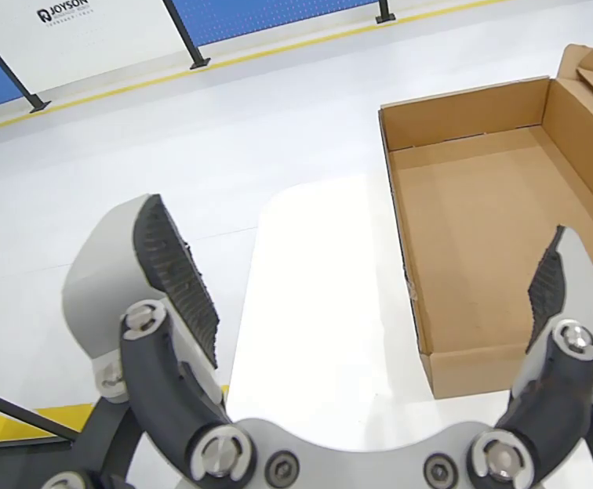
Query: How far away from the viewer does the spot at 289,99 sit in meters? Digits only.
Result: 2.02
Query: I need to know if the spot at 468,343 is closer than 0.1 m to the camera.
Result: No
Query: What is the depth value of the spot at 525,327 in meters? Digits only.
Result: 0.29
Query: How much deeper does the spot at 427,14 sit in the image than the spot at 343,147 in meters? Digits only.
Result: 0.58
